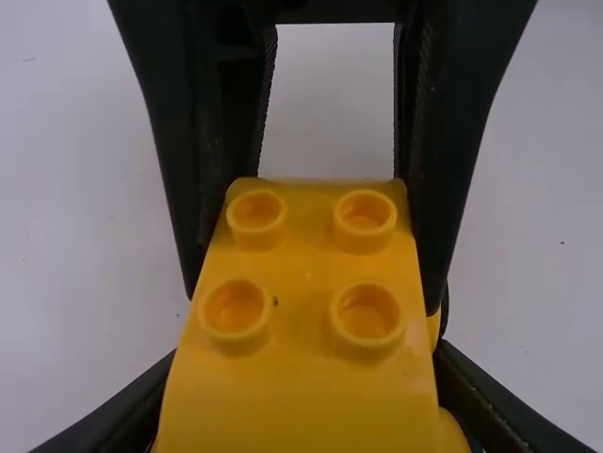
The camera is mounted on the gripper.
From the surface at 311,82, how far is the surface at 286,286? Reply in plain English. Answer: Just about 7 inches.
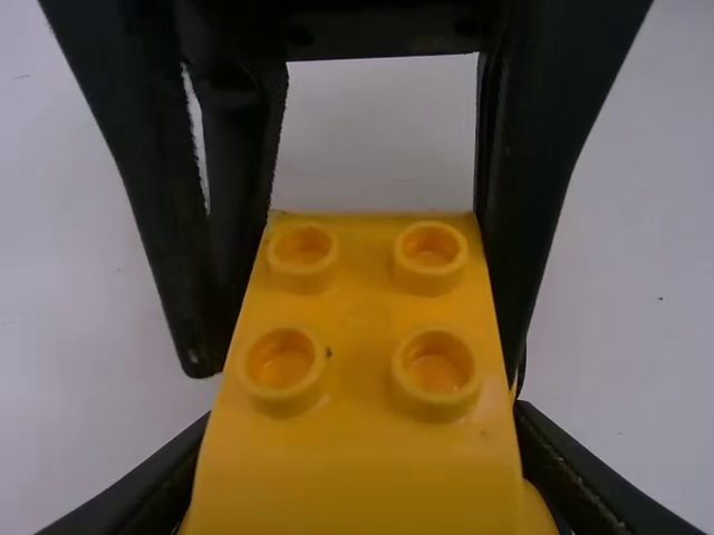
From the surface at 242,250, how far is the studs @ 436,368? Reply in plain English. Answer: Just about 2 inches.
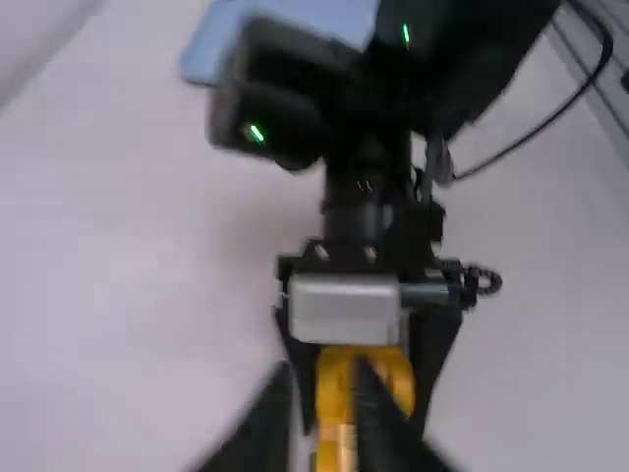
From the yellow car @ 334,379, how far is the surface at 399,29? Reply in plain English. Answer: Just about 7 inches.
